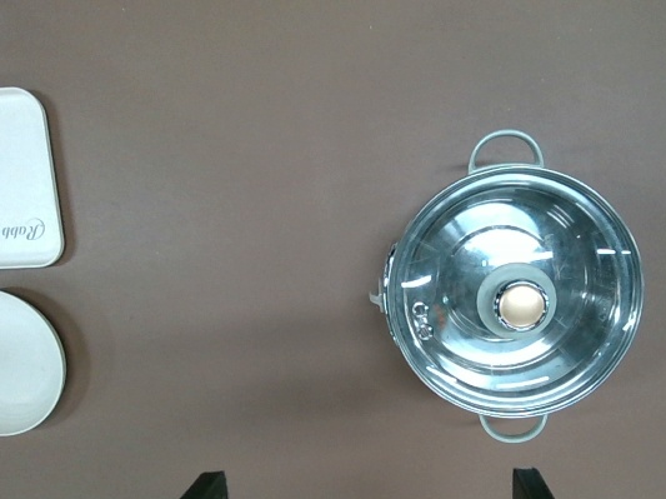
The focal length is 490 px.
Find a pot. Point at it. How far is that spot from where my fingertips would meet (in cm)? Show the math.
Where the fingertips would meet: at (371, 478), depth ≈ 16.4 cm
Pot: at (509, 297), depth ≈ 40.5 cm
Ahead = object depth - fingertip depth = 40.5 - 16.4 = 24.1 cm
Right of the fingertips ≈ 10.0 cm
Down from the fingertips ≈ -6.4 cm
Straight-line distance = √(ahead² + right² + down²) = √(24.1² + 10.0² + (-6.4)²) = 26.9 cm
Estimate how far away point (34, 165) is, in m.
0.605
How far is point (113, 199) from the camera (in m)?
0.611
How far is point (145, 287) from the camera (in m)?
0.625
